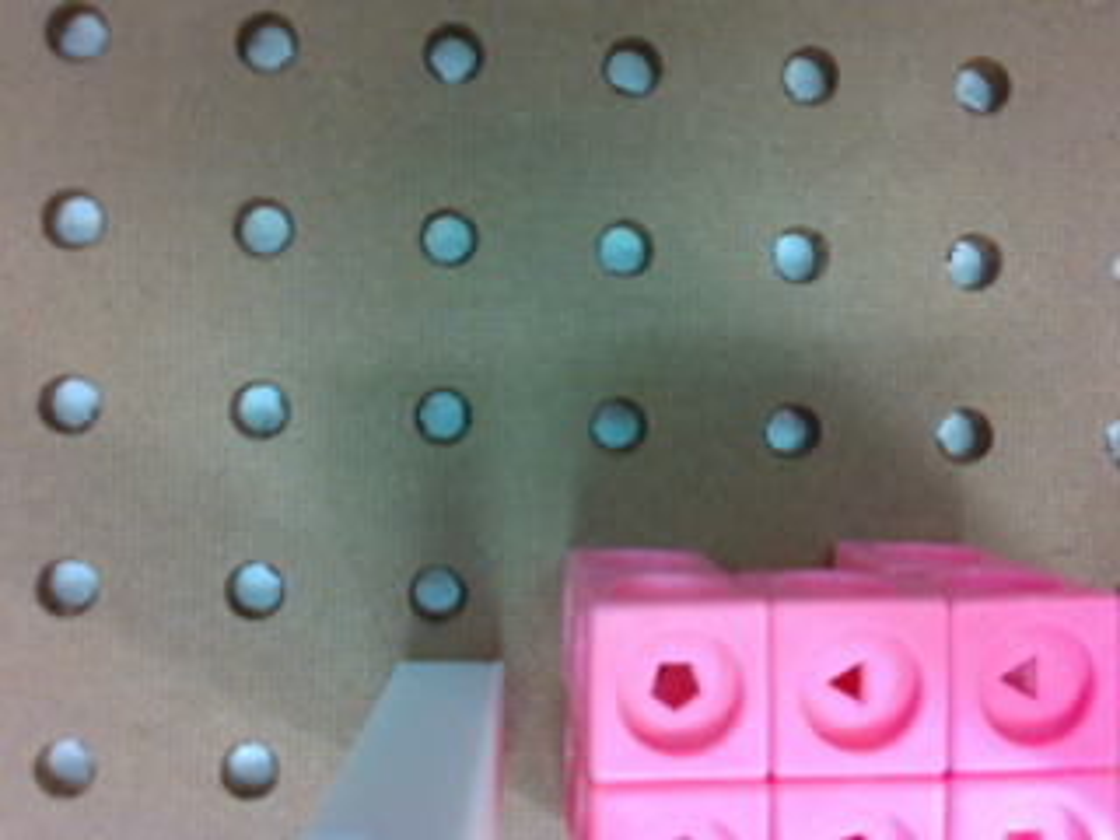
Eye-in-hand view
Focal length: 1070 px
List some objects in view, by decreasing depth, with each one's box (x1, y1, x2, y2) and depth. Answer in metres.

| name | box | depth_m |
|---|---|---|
| pink plastic block | [833, 542, 1050, 578] | 0.144 |
| pink plastic block | [738, 570, 948, 777] | 0.120 |
| pink plastic block | [567, 560, 770, 780] | 0.119 |
| pink plastic block | [770, 777, 945, 840] | 0.118 |

